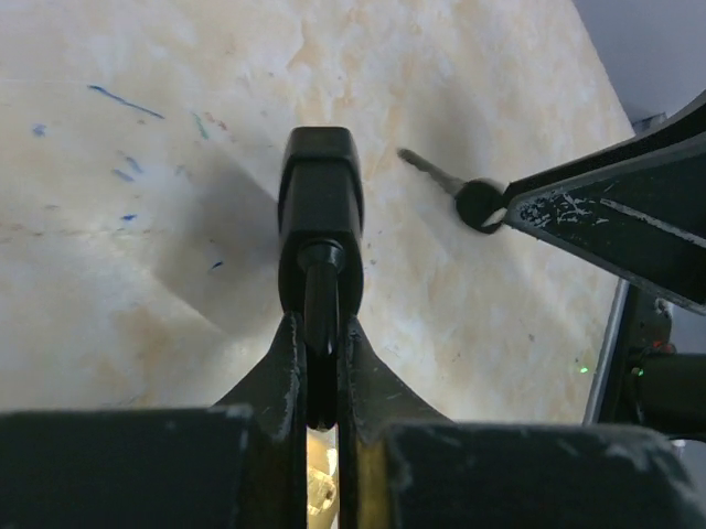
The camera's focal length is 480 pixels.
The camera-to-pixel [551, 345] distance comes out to 13 inches.
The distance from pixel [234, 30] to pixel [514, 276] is 8 inches.
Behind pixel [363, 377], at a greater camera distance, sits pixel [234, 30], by 3 inches.
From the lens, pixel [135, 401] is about 6 inches away.
